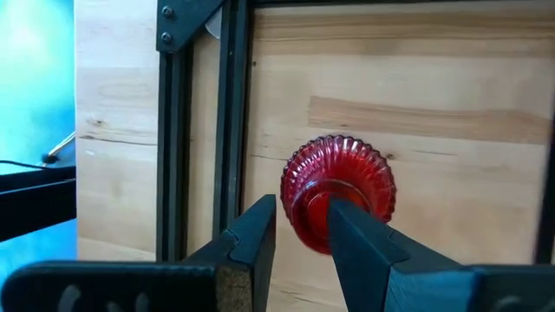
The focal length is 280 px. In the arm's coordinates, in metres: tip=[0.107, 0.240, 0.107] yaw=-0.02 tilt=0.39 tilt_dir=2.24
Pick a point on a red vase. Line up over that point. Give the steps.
Red vase: pixel (336, 168)
Going straight down, the gripper lands at: (305, 207)
Error right in the picture ≈ 0.011 m
Error up in the picture ≈ 0.014 m
Picture right, in the arm's axes = (cos(yaw), sin(yaw)) = (cos(-0.02), sin(-0.02)) = (1.000, -0.020)
Picture up, in the arm's axes = (-sin(yaw), cos(yaw)) = (0.020, 1.000)
Move = error right × picture right + error up × picture up = 0.011 × (1.000, -0.020) + 0.014 × (0.020, 1.000) = (0.011, 0.014) m
New position = tip + move = (0.107, 0.240) + (0.011, 0.014) = (0.118, 0.254) m
Distance to move = √(0.011² + 0.014²) = 0.018 m
Lined up to begin with (within 0.02 m)? 0.018 < 0.02, so yes
